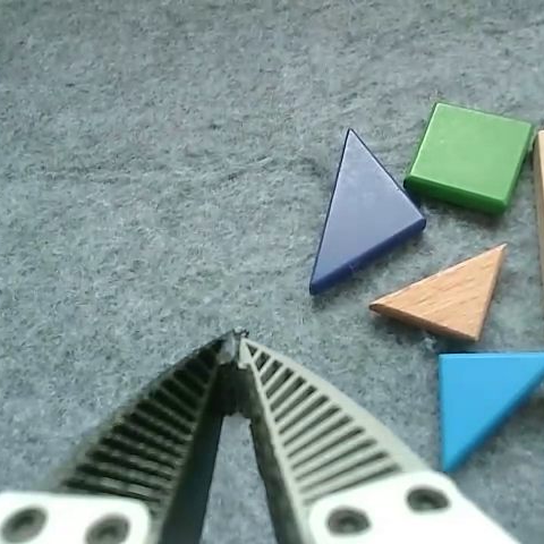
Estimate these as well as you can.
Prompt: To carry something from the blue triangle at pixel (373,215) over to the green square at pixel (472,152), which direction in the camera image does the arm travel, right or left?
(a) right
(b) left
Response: (a)

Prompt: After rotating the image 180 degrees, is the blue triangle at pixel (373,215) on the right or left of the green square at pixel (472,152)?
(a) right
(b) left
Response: (a)

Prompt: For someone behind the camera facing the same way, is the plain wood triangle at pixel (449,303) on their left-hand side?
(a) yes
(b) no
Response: (b)

